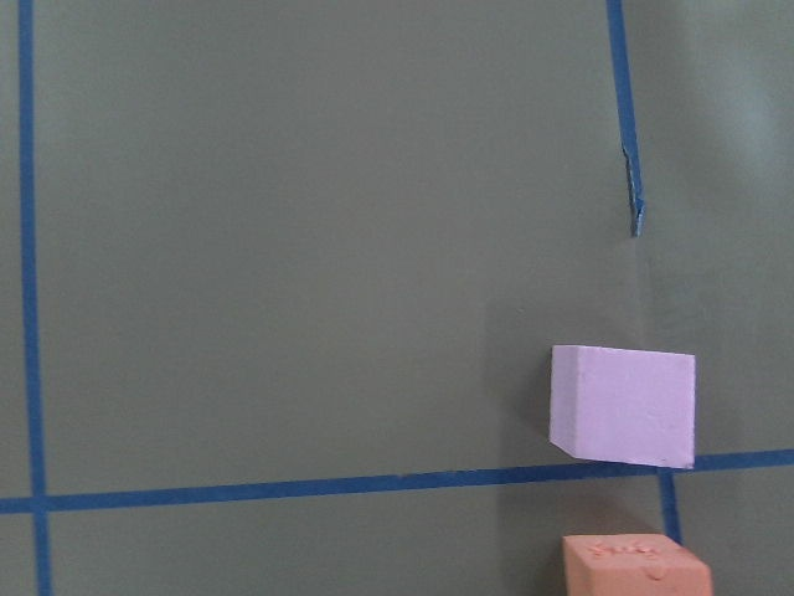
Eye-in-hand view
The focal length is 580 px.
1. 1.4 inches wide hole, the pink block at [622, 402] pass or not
no
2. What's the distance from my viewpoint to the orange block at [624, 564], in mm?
The estimated depth of the orange block at [624, 564] from the camera is 311 millimeters.
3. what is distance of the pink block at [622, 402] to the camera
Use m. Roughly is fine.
In this image, the depth of the pink block at [622, 402] is roughly 0.31 meters.
